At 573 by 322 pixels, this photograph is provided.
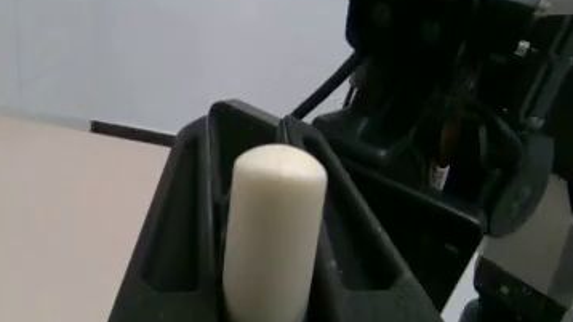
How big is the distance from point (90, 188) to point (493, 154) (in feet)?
1.895

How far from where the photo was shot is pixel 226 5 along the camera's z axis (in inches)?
63.10

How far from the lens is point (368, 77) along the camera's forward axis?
24.0cm

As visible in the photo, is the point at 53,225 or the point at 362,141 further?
the point at 53,225

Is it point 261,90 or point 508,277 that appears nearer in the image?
point 508,277

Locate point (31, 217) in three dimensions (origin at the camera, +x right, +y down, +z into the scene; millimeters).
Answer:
(-325, 71, 620)

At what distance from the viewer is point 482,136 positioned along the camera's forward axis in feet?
0.955

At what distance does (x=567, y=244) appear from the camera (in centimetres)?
43.0

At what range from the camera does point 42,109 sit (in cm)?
111.8

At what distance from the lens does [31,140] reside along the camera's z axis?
0.809 meters

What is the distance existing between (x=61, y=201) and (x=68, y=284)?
176 millimetres

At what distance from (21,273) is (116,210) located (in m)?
0.173

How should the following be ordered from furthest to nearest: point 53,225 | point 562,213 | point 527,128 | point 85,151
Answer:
point 85,151, point 53,225, point 562,213, point 527,128

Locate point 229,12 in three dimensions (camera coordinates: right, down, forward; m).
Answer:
(-0.183, -0.461, 1.612)

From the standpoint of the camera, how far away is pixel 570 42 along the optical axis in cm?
31.8

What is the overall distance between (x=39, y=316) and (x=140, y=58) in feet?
4.187

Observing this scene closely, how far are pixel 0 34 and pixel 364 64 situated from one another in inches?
35.40

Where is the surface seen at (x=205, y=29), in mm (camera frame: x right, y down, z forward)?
(-261, -413, 1627)

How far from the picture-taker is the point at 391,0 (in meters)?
0.224

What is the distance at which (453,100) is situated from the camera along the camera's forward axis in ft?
0.764

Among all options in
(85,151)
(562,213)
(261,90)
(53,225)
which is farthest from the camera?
(261,90)

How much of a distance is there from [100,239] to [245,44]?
3.781 ft

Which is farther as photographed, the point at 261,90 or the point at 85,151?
the point at 261,90
